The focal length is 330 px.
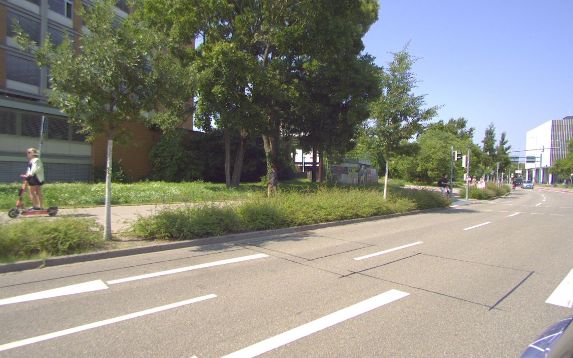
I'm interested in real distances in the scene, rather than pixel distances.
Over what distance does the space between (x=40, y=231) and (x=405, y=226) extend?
31.0ft

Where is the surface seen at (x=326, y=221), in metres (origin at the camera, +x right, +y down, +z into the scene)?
(1.28, 1.31, 10.80)

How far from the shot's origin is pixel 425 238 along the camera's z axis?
8.57m

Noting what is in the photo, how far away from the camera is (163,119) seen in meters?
17.1

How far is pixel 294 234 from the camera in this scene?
8.96m

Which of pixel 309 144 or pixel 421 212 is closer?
pixel 421 212

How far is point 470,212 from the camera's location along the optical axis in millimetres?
15468

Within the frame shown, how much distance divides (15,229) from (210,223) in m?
3.80

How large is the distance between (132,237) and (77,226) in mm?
1268

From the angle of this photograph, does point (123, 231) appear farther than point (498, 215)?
No

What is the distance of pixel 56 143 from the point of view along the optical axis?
798 inches

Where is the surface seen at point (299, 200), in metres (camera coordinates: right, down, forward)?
(0.45, 0.72, 11.46)

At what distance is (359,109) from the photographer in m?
19.8

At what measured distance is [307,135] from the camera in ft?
70.2

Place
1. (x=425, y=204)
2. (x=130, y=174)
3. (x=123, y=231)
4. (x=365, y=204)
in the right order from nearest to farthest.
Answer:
(x=123, y=231) < (x=365, y=204) < (x=425, y=204) < (x=130, y=174)

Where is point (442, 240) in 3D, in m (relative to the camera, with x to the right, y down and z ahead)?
(3.82, 1.45, 8.40)

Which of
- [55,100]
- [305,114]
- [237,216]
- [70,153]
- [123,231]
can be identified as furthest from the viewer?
[70,153]

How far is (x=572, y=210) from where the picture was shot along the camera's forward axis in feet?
55.4

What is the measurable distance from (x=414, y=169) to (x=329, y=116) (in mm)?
42724

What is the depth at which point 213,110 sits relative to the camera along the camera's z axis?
1781 centimetres

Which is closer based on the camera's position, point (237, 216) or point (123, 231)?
point (123, 231)

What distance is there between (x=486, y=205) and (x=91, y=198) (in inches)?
778

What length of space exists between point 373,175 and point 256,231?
29584 mm
